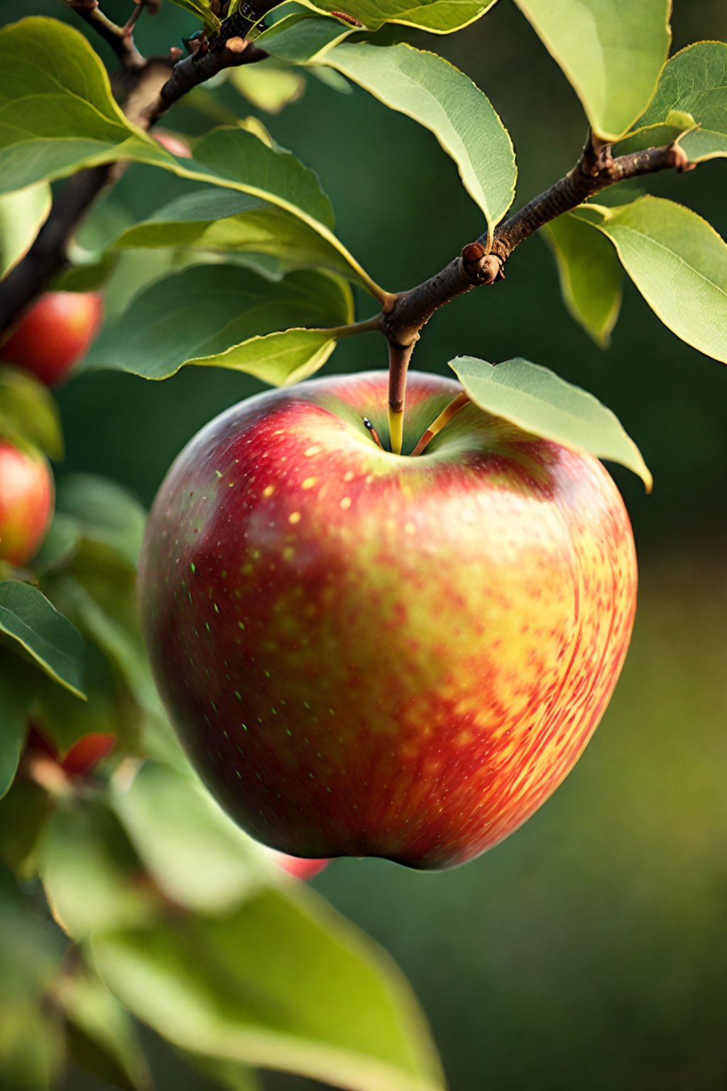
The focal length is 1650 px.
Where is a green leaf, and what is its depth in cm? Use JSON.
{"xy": [228, 324], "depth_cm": 30.8}
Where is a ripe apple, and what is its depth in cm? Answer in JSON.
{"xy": [385, 618], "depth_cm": 24.7}
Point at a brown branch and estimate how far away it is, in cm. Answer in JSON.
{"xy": [517, 234], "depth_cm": 25.6}
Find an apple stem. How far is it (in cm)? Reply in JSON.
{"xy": [398, 392], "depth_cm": 27.2}
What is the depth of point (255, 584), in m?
0.254
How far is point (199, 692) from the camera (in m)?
0.273
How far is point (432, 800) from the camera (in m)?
0.267
